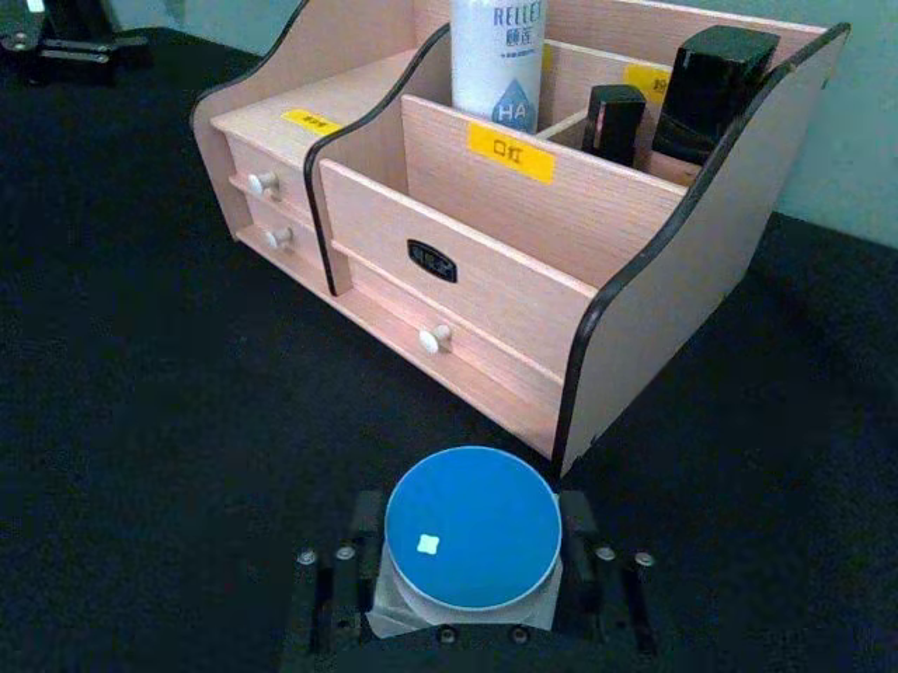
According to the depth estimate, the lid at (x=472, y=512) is 5.8 inches from the camera.
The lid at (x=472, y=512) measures 1.8 inches across.
